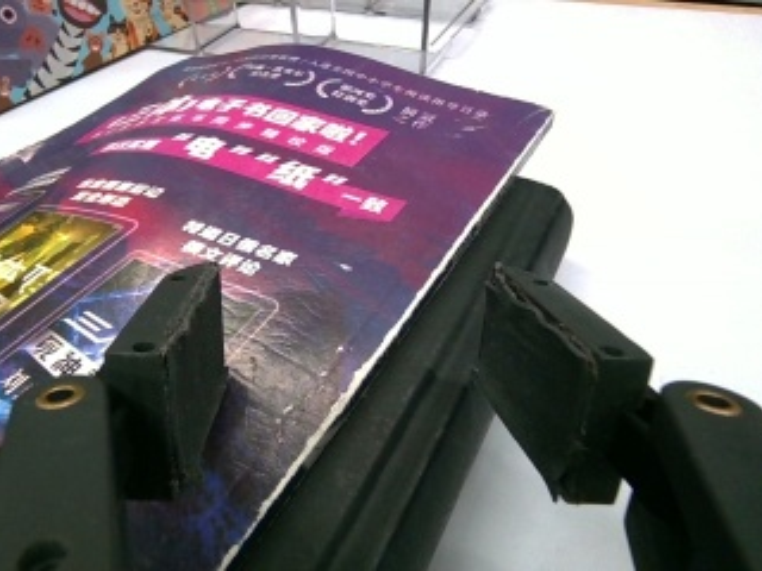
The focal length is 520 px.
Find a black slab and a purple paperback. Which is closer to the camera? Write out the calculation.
Black slab: at (451, 358), depth ≈ 11.9 cm
Purple paperback: at (225, 189), depth ≈ 15.9 cm
Depths: 11.9 < 15.9
Closer: black slab
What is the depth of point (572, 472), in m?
0.073
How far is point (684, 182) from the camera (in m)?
0.214
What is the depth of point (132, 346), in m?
0.070
